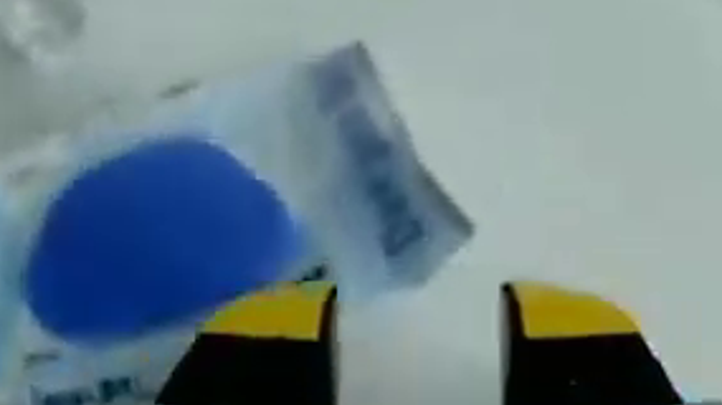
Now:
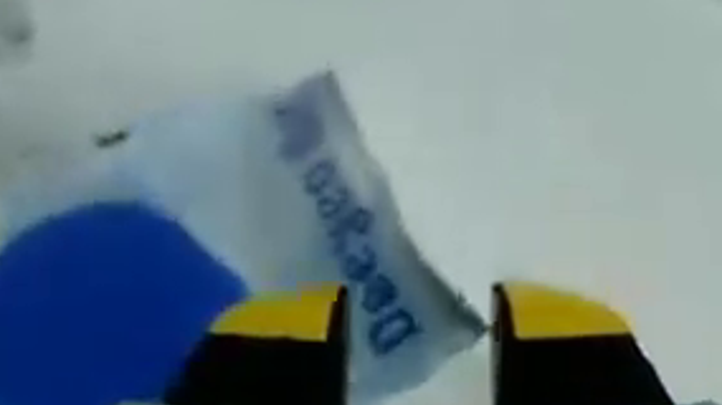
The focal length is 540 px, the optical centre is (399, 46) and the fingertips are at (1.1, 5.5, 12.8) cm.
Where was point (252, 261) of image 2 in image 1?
[292, 187]
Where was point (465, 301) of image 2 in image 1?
[461, 220]
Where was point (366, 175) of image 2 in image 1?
[389, 115]
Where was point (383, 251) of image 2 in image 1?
[400, 175]
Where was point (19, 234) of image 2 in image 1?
[84, 170]
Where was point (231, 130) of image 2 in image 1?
[278, 85]
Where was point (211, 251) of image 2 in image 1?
[261, 180]
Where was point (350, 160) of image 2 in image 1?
[377, 110]
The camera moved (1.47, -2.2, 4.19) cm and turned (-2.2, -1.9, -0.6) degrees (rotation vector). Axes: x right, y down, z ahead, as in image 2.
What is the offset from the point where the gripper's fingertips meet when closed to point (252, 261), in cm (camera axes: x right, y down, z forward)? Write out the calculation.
Same point in image 1: (292, 187)
Lens distortion: too large to triangulate
Estimated depth ~ 13.9 cm
Right of the camera ~ -4.1 cm
Down from the camera ~ 6.1 cm
From the fingertips = (right, down, depth) - fingertips = (-4.1, 6.1, 13.9) - (1.1, 5.5, 12.8) = (-5.2, 0.6, 1.1) cm
Would the fingertips close on that exact spot? no
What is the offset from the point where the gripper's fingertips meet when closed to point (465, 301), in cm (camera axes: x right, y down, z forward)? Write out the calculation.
Same point in image 1: (461, 220)
Lens distortion: too large to triangulate
Estimated depth ~ 13.7 cm
Right of the camera ~ 1.8 cm
Down from the camera ~ 7.1 cm
From the fingertips = (right, down, depth) - fingertips = (1.8, 7.1, 13.7) - (1.1, 5.5, 12.8) = (0.7, 1.6, 0.9) cm
Would the fingertips close on that exact spot? maybe
